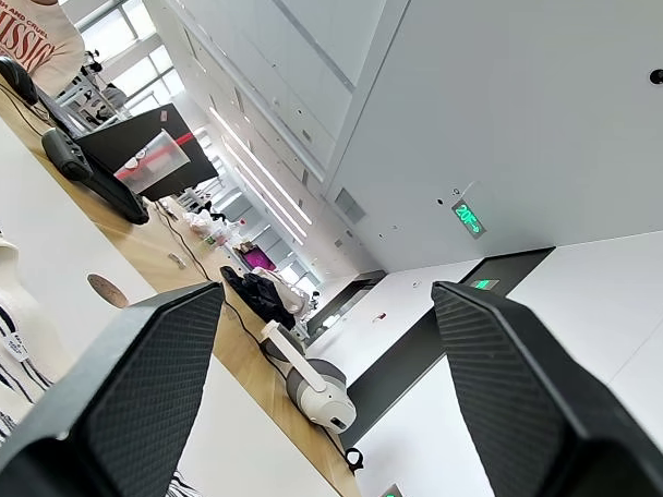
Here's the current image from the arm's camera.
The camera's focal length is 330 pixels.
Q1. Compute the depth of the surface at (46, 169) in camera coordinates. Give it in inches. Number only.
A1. 19.0

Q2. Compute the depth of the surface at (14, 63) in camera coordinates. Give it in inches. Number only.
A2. 26.9

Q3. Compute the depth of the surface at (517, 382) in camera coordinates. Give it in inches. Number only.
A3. 2.4

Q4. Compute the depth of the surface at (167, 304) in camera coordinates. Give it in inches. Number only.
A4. 2.9

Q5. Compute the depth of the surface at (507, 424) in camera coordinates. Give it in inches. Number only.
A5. 2.6

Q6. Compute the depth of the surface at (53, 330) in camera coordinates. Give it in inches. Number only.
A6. 8.4

